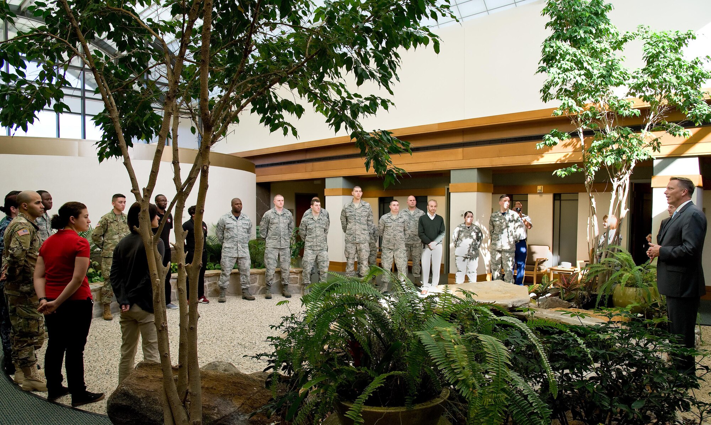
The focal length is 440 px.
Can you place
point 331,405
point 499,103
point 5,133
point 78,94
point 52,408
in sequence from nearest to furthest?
1. point 331,405
2. point 52,408
3. point 499,103
4. point 5,133
5. point 78,94

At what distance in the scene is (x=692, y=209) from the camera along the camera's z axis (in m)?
3.21

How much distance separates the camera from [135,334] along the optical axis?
119 inches

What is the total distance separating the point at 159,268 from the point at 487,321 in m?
1.51

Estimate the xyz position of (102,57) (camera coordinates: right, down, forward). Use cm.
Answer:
(-151, -93, 262)

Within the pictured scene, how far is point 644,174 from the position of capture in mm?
8133

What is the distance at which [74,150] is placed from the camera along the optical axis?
8562mm

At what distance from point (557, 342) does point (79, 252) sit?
9.55ft

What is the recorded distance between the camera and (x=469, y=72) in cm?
870

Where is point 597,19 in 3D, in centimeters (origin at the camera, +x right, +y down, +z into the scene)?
(327, -262, 591)

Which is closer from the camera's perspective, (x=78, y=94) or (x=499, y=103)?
(x=499, y=103)

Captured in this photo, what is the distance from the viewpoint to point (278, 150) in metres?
11.8

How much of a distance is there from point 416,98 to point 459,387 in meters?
8.84

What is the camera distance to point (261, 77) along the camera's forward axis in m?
2.34

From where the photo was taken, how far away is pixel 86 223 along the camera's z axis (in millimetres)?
3018

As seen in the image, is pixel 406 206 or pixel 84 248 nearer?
pixel 84 248

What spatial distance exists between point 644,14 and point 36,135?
64.1 feet

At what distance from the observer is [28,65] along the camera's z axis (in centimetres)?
1587

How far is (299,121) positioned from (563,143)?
273 inches

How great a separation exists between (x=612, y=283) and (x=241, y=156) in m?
10.6

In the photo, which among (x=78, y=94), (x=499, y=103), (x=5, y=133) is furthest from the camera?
(x=78, y=94)

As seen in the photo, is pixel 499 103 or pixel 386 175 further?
pixel 499 103

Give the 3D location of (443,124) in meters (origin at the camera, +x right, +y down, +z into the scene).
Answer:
(1.70, -1.70, 8.49)
